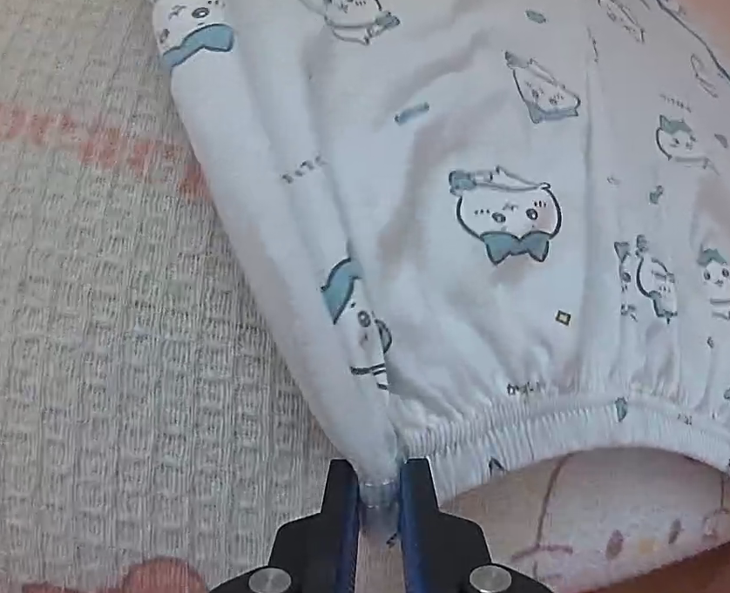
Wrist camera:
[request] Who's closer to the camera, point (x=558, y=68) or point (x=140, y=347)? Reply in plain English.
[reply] Point (x=140, y=347) is closer.
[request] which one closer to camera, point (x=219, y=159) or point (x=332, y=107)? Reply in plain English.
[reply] Point (x=219, y=159) is nearer.
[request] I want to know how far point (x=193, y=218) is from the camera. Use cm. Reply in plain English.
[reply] About 13.9 cm from the camera.
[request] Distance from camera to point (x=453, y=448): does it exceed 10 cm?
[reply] yes
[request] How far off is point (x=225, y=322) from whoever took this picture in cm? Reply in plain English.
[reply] The camera is 13.6 cm from point (x=225, y=322).
